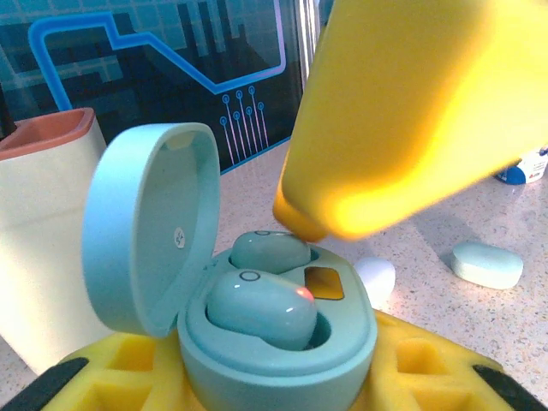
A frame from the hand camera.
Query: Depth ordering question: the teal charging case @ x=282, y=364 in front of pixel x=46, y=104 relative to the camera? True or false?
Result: True.
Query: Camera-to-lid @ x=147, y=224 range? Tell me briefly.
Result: Looks like 6.5 cm.
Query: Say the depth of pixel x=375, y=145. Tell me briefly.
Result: Approximately 4.1 cm.
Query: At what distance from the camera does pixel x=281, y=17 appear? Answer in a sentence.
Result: I'd estimate 72.1 cm.
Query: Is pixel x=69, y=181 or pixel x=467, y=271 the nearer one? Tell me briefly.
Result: pixel x=69, y=181
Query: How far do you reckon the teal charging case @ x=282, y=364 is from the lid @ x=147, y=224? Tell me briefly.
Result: Close to 3.6 cm.
